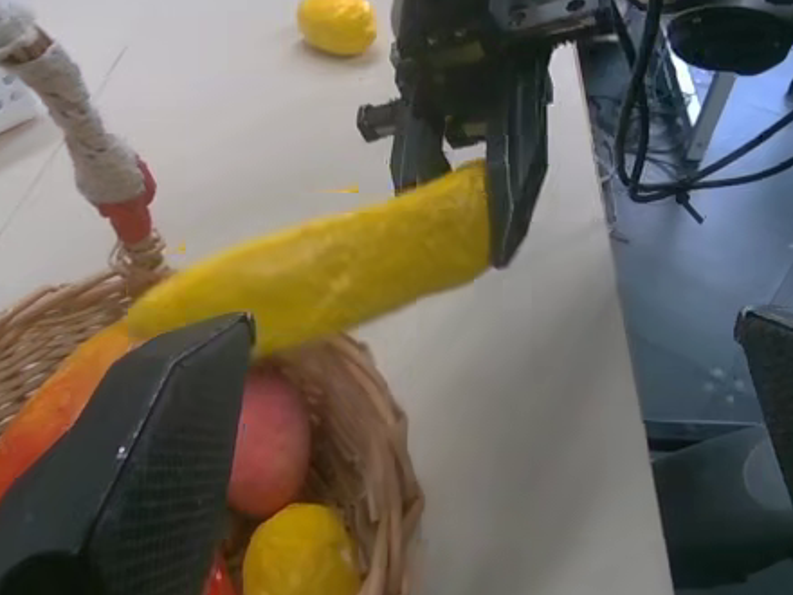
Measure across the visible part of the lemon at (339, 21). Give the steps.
True size ~ 6.3 cm
Opposite edges: (298, 21), (373, 21)
Size in the image = 373 - 298 = 75 px
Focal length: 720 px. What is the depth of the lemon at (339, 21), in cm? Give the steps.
Depth = focal length * true size / size in the image = 720 * 6.3 / 75 = 60.5 cm
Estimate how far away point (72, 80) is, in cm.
18.4
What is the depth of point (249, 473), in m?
0.28
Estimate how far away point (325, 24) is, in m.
0.58
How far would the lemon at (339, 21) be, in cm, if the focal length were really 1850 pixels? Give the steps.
Depth = focal length * true size / size in the image = 1850 * 6.3 / 75 = 155.4 cm
